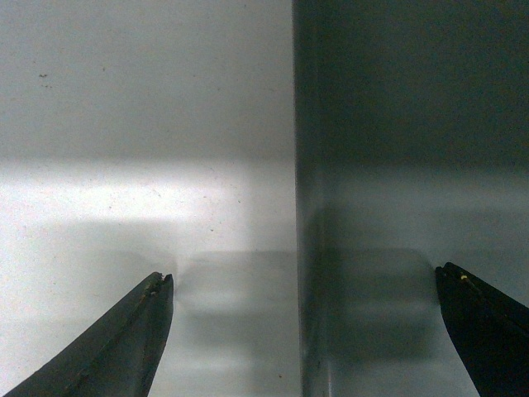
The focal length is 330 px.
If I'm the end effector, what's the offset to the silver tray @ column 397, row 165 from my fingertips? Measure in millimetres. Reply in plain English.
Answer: 32 millimetres right, 26 millimetres up and 26 millimetres forward to reach the silver tray @ column 397, row 165.
